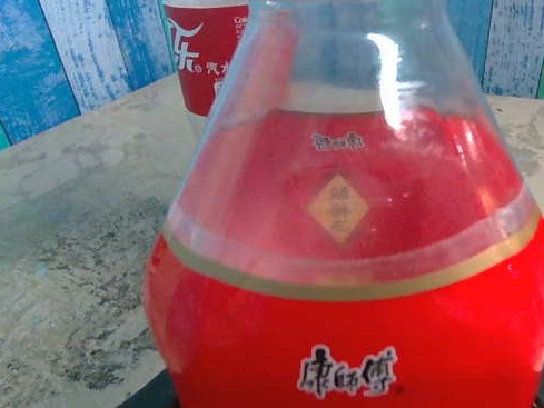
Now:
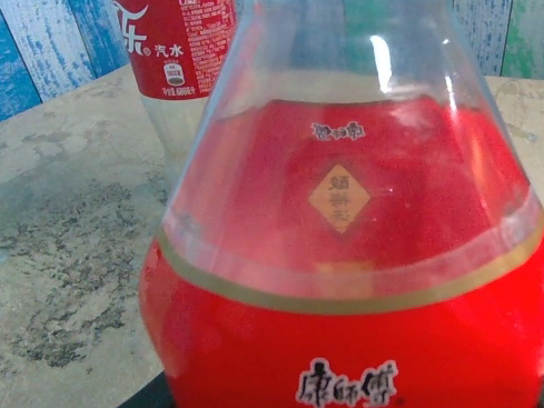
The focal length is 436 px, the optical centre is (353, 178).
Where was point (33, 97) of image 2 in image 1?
[73, 108]
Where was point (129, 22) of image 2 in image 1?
[182, 39]
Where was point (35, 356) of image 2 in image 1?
[73, 376]
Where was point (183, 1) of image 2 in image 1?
[237, 19]
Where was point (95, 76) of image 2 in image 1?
[131, 89]
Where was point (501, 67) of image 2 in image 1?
[537, 89]
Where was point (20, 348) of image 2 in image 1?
[59, 367]
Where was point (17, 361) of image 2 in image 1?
[55, 381]
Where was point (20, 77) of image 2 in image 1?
[61, 88]
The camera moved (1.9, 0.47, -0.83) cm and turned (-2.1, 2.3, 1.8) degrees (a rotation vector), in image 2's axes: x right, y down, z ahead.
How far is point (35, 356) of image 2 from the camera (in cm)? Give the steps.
Match in image 1: (73, 376)
Lens distortion: too large to triangulate
Estimated depth ~ 23.5 cm
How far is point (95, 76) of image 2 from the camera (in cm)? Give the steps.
Match in image 1: (131, 89)
Lens distortion: small
Corrected for the turn = (131, 89) rotated by (2.1, -2.3, -1.8) degrees = (104, 78)
Shift in x = 104 - 95 = 9 px, too small to triangulate
Estimated depth ~ 63.3 cm
